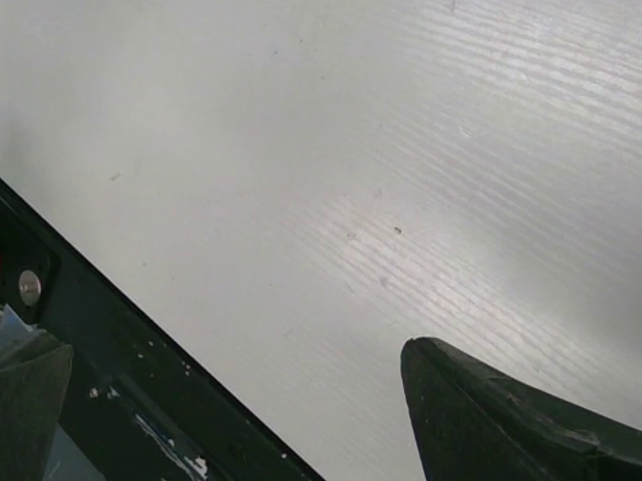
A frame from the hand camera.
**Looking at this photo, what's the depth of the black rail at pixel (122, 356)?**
about 41.2 cm

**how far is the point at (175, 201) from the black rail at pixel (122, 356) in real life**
about 12.5 cm

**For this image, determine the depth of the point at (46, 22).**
about 44.3 cm

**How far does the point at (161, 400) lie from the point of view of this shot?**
about 39.3 cm

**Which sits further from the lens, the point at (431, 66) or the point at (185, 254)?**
the point at (185, 254)

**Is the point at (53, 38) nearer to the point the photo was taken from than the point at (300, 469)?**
nope

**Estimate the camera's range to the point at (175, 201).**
about 38.2 cm

